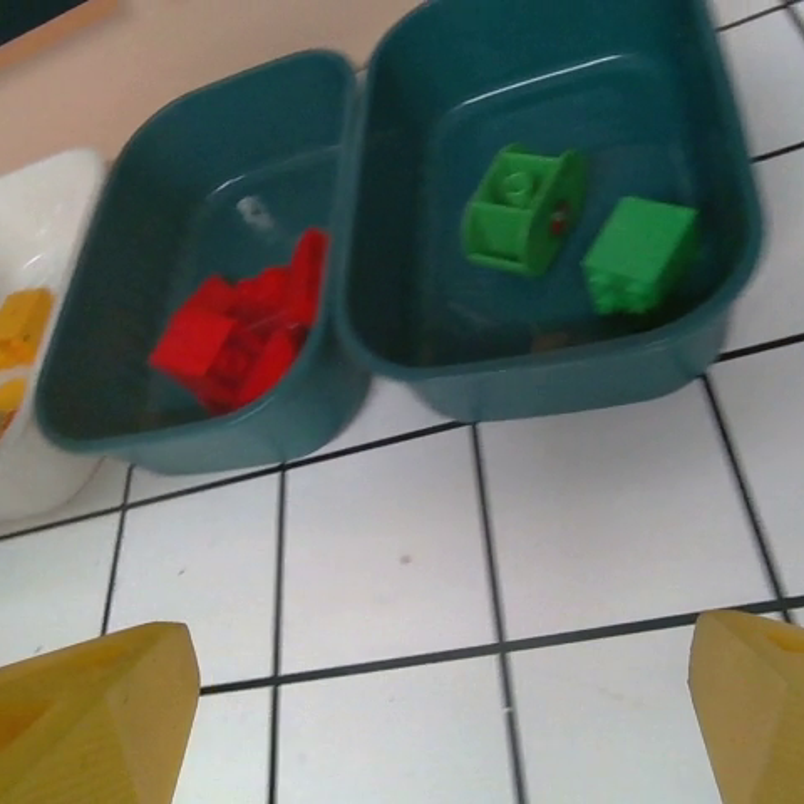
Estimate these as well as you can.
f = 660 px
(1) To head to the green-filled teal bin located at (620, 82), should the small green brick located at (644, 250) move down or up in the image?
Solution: up
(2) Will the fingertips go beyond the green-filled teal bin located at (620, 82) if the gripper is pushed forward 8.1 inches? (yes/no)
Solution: no
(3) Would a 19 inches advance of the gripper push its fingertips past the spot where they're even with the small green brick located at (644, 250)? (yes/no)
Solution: yes
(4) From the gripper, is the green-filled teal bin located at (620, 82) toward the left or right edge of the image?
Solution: right
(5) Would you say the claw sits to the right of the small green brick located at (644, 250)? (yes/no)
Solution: no
